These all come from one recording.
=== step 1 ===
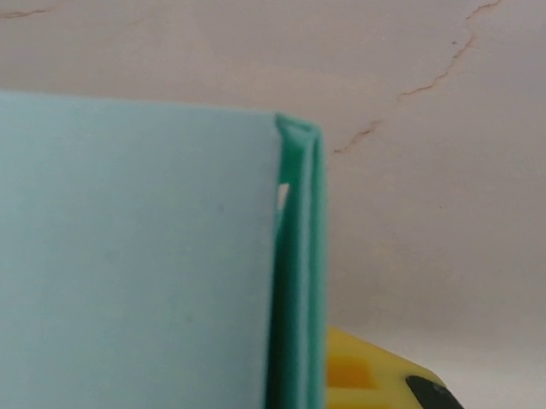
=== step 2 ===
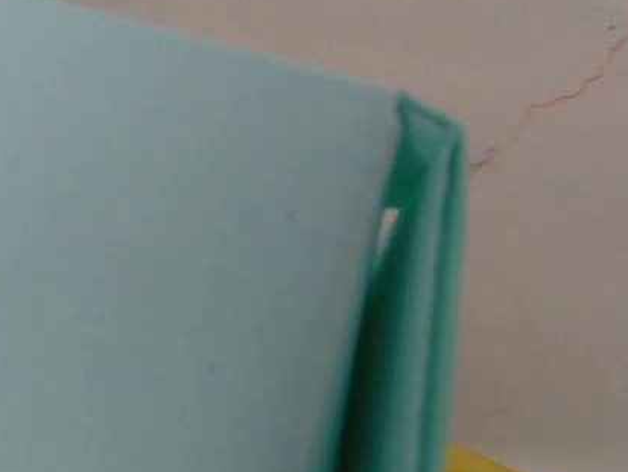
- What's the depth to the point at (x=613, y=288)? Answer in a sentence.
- It's roughly 125 millimeters from the lens.
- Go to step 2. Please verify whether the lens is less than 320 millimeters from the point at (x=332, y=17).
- Yes
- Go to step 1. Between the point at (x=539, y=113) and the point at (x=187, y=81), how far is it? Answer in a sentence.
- That's roughly 116 millimeters.
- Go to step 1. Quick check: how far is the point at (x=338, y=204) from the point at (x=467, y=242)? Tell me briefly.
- Around 42 millimeters.
